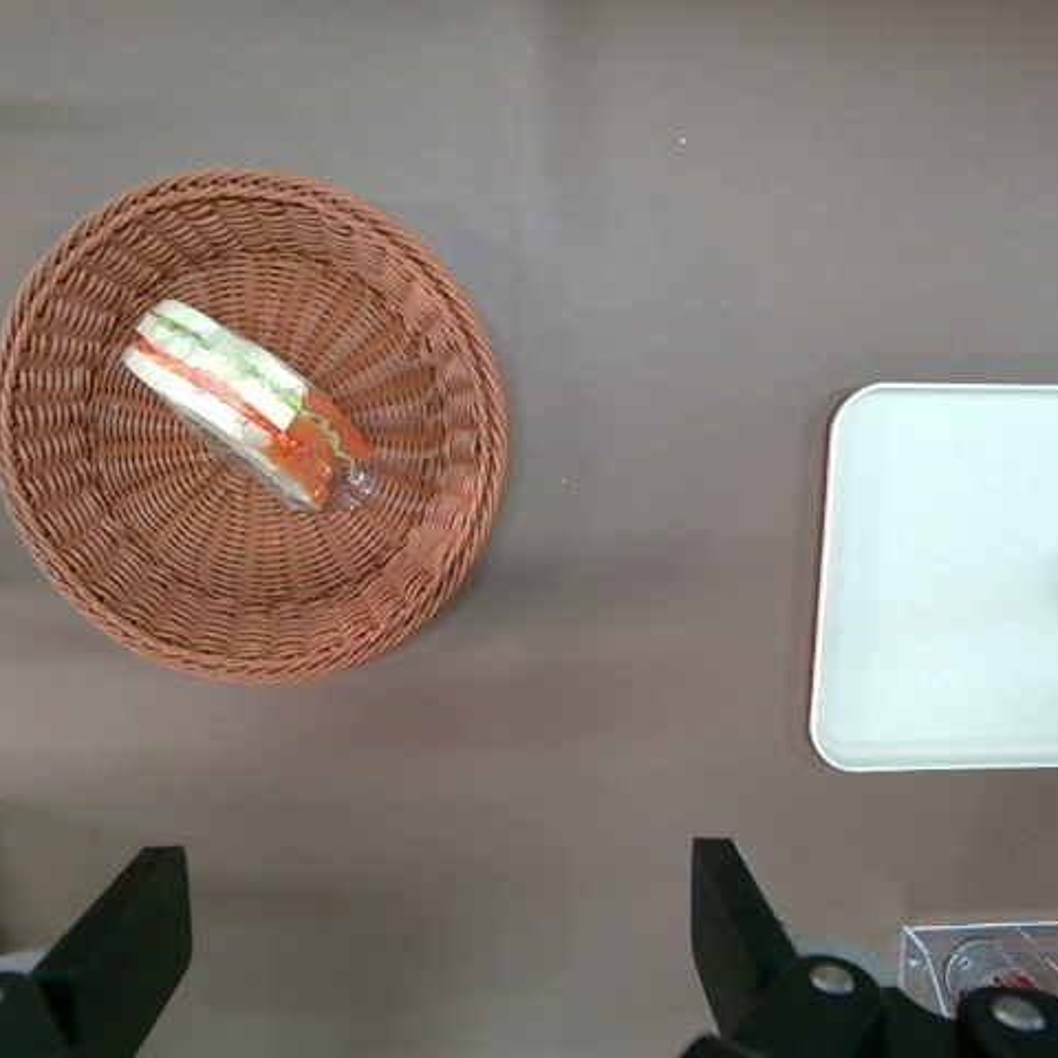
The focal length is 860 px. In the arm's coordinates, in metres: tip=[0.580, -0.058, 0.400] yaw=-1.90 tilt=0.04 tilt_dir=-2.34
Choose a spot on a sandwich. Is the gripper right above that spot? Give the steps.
Sandwich: pixel (245, 402)
Going straight down, the gripper lands at: (451, 519)
Offset right in the image ≈ -0.101 m
Offset up in the image ≈ 0.073 m
Image right, in the arm's axes = (cos(yaw), sin(yaw)) = (cos(-1.90), sin(-1.90)) = (-0.323, -0.946)
Image up, in the arm's axes = (-sin(yaw), cos(yaw)) = (0.946, -0.323)
Move = offset right · image right + offset up · image up = -0.101 · (-0.323, -0.946) + 0.073 · (0.946, -0.323) = (0.102, 0.072) m
New position = tip + move = (0.580, -0.058) + (0.102, 0.072) = (0.682, 0.014) m
Distance to move = √(0.102² + 0.072²) = 0.125 m
Lined up (within 0.02 m)? 0.125 ≥ 0.02, so no
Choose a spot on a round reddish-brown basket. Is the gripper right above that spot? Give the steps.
Round reddish-brown basket: pixel (76, 554)
Going straight down, the gripper lands at: (451, 519)
Offset right in the image ≈ -0.226 m
Offset up in the image ≈ -0.017 m
Image right, in the arm's axes = (cos(yaw), sin(yaw)) = (cos(-1.90), sin(-1.90)) = (-0.323, -0.946)
Image up, in the arm's axes = (-sin(yaw), cos(yaw)) = (0.946, -0.323)
Move = offset right · image right + offset up · image up = -0.226 · (-0.323, -0.946) + (-0.017) · (0.946, -0.323) = (0.057, 0.219) m
New position = tip + move = (0.580, -0.058) + (0.057, 0.219) = (0.637, 0.161) m
Distance to move = √(0.057² + 0.219²) = 0.226 m
Lined up (within 0.02 m)? 0.226 ≥ 0.02, so no
